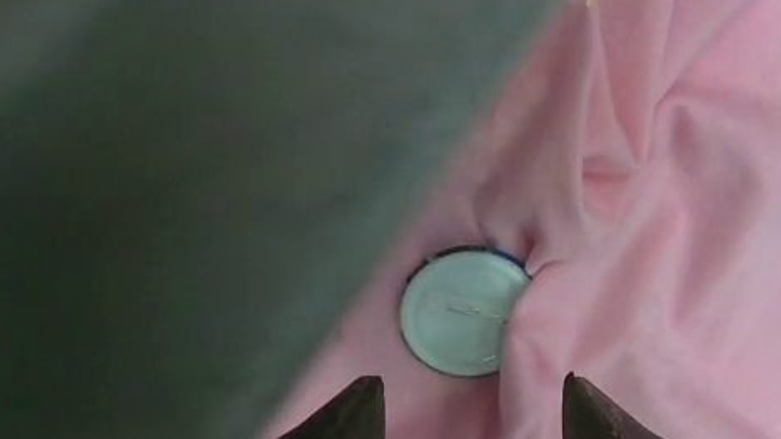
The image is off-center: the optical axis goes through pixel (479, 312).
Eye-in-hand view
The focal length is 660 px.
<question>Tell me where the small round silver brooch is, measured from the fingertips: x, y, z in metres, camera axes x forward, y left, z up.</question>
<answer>(0.045, 0.004, 0.018)</answer>
